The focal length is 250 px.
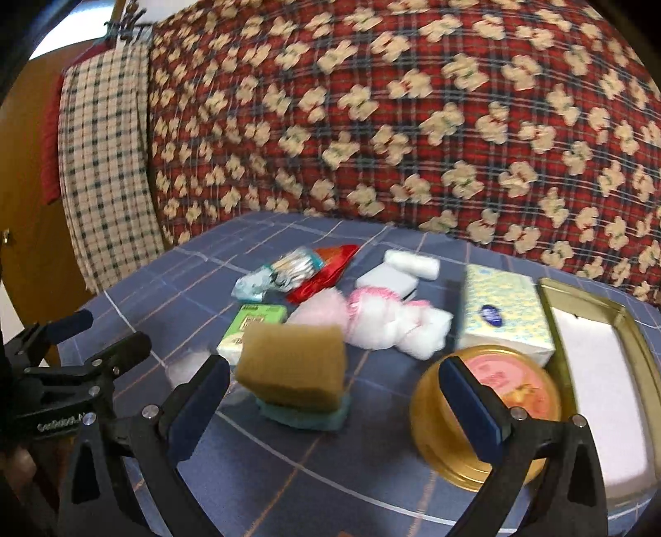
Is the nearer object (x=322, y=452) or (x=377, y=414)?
(x=322, y=452)

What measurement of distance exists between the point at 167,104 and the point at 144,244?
536 millimetres

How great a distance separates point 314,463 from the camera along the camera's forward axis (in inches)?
5.70

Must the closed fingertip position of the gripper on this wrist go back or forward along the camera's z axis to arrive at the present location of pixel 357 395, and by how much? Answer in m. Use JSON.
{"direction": "forward", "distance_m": 0.066}

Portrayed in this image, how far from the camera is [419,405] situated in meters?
0.146

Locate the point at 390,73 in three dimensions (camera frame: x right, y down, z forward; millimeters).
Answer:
(100, -373, 325)

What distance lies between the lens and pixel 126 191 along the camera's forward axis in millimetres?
647

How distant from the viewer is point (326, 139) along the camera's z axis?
45.0 centimetres

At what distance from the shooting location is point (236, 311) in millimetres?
289

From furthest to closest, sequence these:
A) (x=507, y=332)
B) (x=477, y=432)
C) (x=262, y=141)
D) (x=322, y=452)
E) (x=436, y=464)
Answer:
(x=262, y=141)
(x=507, y=332)
(x=322, y=452)
(x=436, y=464)
(x=477, y=432)

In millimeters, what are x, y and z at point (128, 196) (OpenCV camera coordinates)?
(-751, -322, 661)

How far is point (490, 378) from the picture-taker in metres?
0.140

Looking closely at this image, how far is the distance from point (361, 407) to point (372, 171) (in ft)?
1.375

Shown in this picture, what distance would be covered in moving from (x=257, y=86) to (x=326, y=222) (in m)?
0.374

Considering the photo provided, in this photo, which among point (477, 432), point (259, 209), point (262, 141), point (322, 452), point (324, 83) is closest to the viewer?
point (477, 432)

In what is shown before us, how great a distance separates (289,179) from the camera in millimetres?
550

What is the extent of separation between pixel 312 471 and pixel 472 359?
0.137 m

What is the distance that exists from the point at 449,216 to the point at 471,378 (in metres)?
0.432

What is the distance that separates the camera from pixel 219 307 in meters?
0.294

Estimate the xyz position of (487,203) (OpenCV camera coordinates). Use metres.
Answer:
(0.287, -0.150, 0.393)

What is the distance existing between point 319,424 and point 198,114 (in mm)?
812

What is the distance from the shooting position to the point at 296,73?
383 mm

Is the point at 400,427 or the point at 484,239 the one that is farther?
the point at 484,239

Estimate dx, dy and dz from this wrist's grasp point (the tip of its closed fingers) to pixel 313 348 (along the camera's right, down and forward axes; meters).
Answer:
(-0.013, 0.001, 0.017)

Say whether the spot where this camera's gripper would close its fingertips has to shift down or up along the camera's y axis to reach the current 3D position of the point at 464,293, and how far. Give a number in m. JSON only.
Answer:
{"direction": "up", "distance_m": 0.027}

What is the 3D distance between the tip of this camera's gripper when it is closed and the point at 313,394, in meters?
0.034

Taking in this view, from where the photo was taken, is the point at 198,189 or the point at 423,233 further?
the point at 198,189
